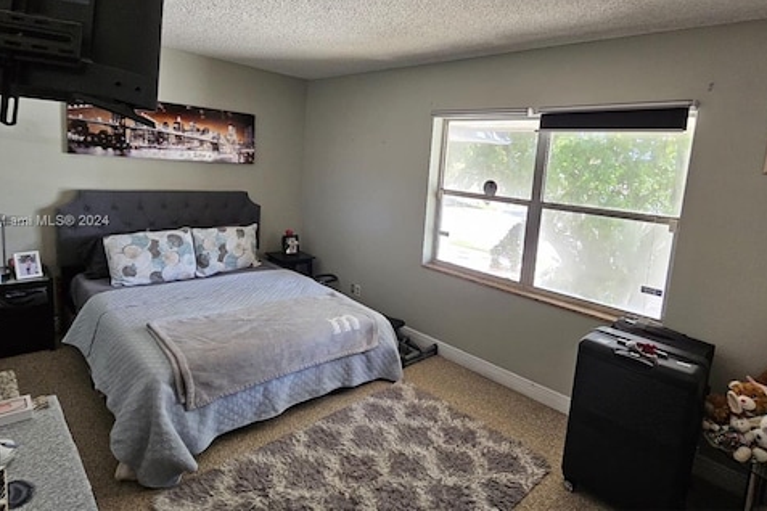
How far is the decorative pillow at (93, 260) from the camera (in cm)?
305.3
